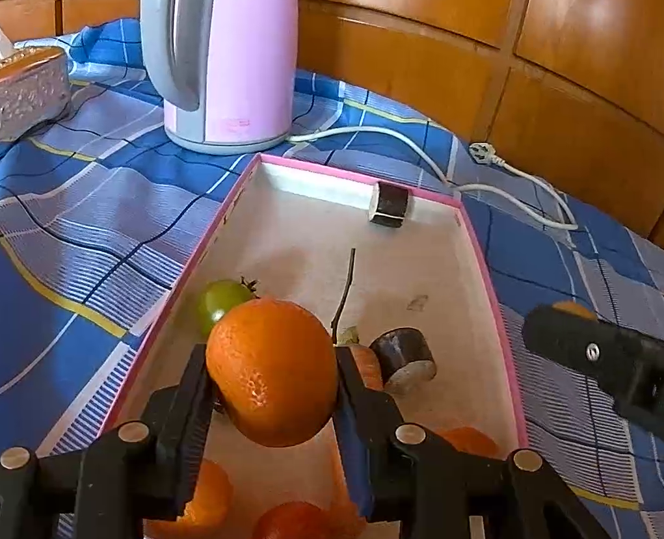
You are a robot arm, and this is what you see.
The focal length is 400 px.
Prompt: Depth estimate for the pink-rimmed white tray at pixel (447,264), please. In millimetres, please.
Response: approximately 309 millimetres

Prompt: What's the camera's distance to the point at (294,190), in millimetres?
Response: approximately 337 millimetres

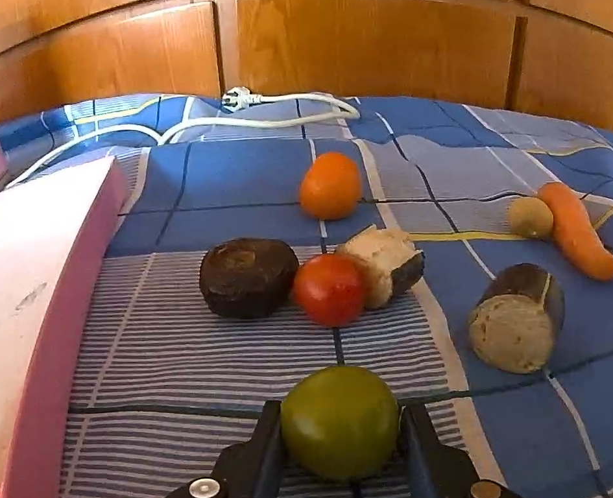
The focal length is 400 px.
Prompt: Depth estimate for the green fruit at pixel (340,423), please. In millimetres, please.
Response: approximately 92 millimetres

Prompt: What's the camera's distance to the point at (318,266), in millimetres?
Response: approximately 151 millimetres

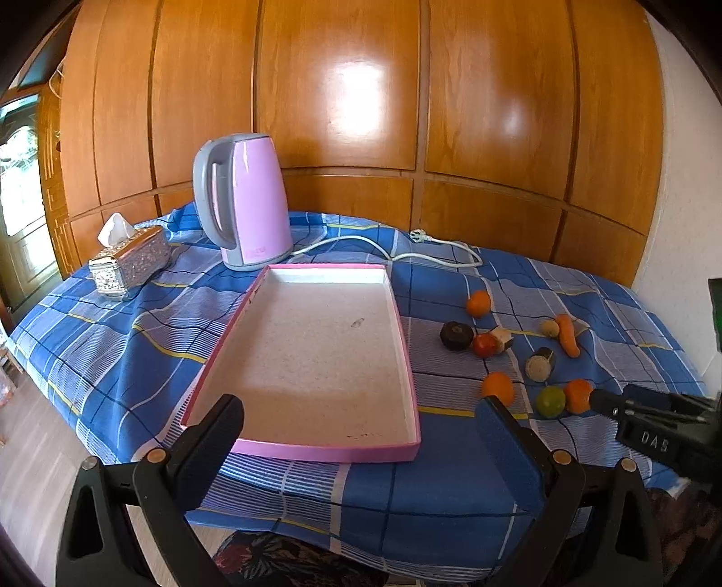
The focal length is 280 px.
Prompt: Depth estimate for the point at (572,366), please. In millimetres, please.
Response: approximately 278 millimetres

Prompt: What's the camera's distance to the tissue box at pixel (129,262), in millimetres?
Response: approximately 382 millimetres

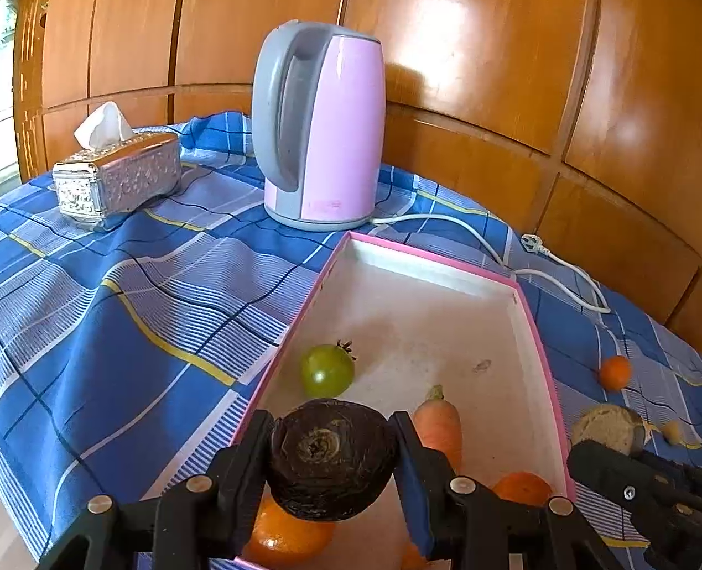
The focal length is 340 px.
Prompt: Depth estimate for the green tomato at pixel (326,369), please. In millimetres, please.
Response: approximately 187 millimetres

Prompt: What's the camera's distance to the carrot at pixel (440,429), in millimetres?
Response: approximately 163 millimetres

